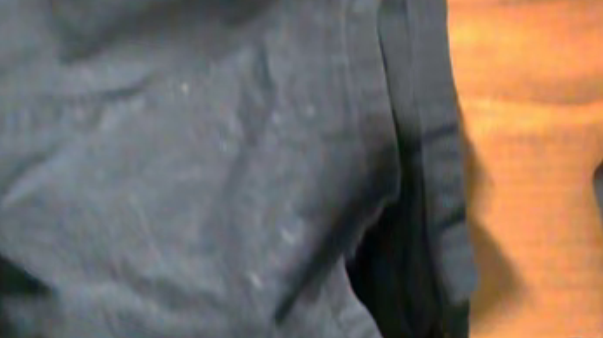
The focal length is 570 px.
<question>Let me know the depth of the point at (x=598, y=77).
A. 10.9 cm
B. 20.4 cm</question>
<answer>B</answer>
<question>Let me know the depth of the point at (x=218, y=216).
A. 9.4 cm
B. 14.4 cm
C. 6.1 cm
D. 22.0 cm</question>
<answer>D</answer>
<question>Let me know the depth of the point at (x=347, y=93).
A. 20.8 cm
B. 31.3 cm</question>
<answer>A</answer>
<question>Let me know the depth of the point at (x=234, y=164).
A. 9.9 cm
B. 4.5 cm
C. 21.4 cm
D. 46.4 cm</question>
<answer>C</answer>
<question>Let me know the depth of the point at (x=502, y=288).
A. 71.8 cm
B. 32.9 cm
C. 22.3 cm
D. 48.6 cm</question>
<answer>C</answer>
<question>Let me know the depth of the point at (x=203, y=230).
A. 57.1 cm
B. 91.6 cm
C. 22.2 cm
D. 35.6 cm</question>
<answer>C</answer>
